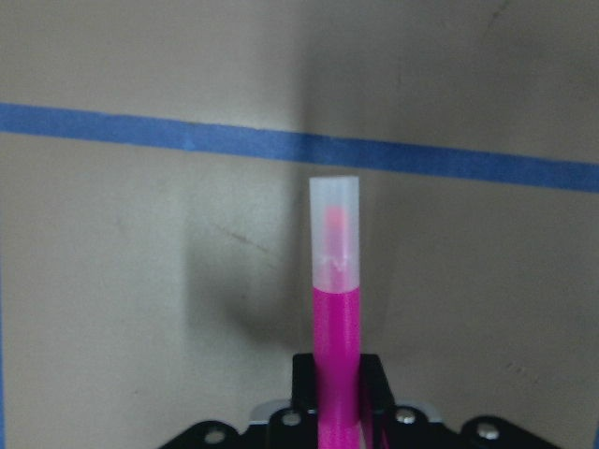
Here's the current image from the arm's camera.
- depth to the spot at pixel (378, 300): 16.1 centimeters
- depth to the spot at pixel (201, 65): 14.6 centimeters
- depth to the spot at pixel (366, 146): 15.1 centimeters
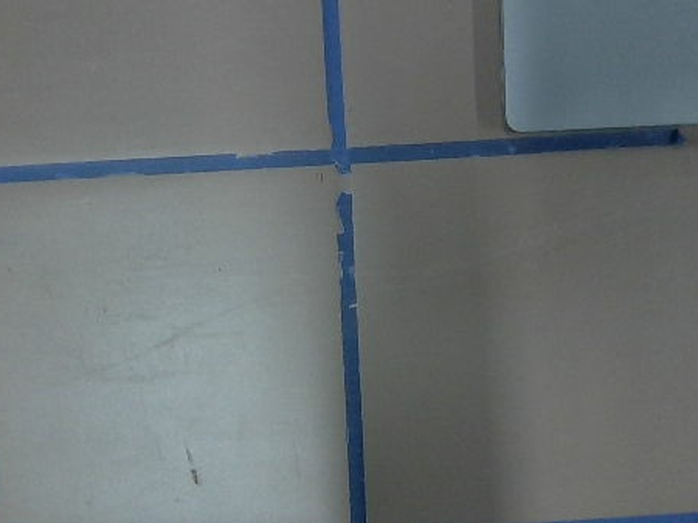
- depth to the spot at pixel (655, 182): 44.7 centimeters
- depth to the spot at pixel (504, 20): 43.3 centimeters
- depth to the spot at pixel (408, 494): 45.4 centimeters
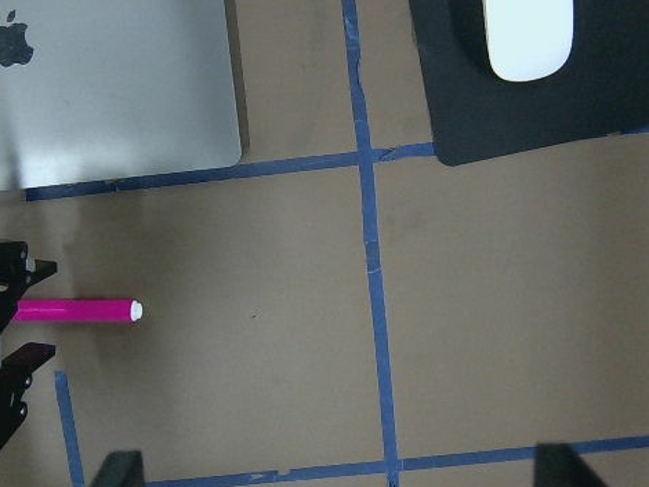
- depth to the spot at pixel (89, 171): 45.0 centimeters
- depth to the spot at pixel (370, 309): 48.2 centimeters
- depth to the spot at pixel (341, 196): 46.7 centimeters
